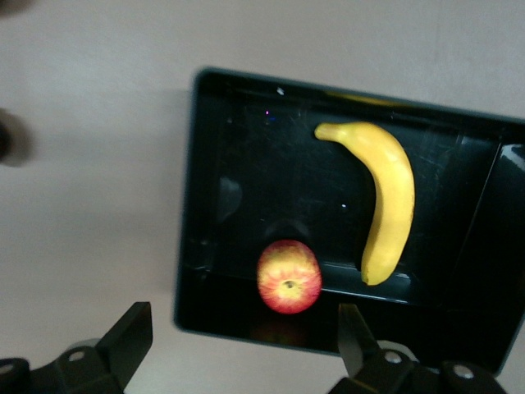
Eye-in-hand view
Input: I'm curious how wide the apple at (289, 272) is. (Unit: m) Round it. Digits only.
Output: 0.07
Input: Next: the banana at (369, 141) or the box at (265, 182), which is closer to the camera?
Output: banana
